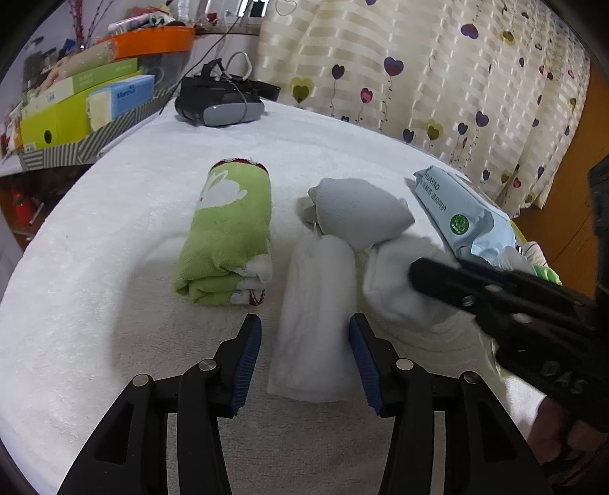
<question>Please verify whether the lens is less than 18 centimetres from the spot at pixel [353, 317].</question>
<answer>Yep.</answer>
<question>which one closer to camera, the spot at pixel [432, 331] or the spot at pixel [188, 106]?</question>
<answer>The spot at pixel [432, 331].</answer>
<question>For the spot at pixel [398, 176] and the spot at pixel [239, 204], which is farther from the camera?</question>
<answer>The spot at pixel [398, 176].</answer>
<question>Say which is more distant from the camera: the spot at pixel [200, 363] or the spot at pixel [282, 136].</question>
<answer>The spot at pixel [282, 136].</answer>
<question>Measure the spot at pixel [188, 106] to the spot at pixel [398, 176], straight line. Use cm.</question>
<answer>33.9 centimetres.</answer>
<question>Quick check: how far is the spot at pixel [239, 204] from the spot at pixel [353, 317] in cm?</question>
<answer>9.4 centimetres.</answer>
